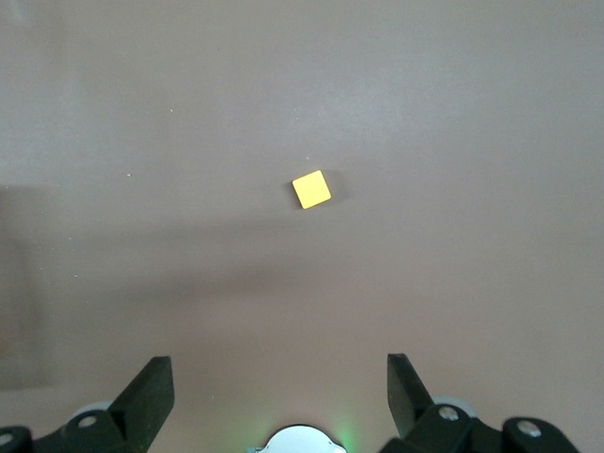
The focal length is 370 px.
**Question:** At which pixel can you see the block, and how far away, in cm?
**Answer:** (310, 189), 61 centimeters

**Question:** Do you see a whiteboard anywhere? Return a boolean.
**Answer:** false

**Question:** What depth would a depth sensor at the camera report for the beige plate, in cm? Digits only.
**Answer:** no beige plate in view

